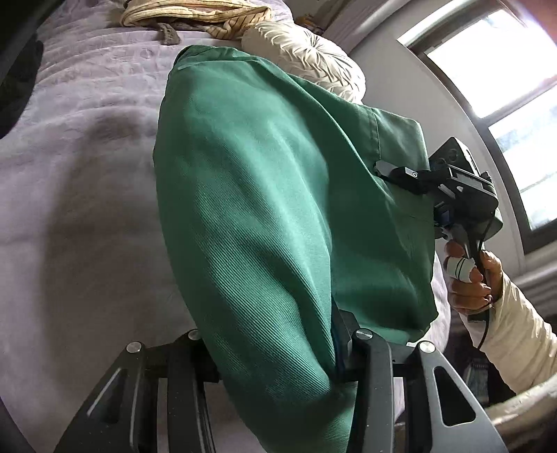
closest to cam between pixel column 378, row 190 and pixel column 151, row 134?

Pixel column 378, row 190.

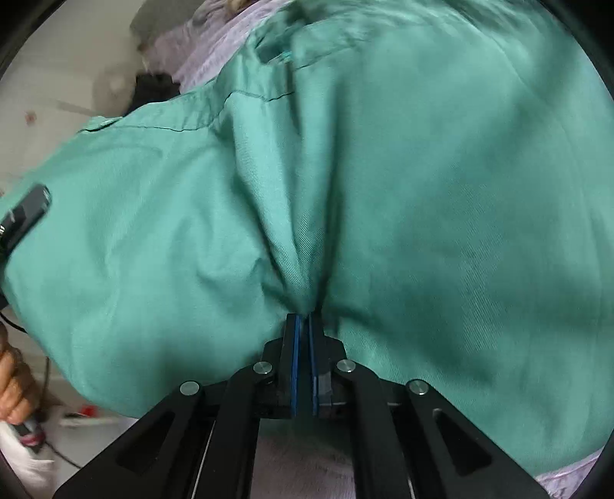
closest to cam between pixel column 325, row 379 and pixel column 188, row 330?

Pixel column 325, row 379.

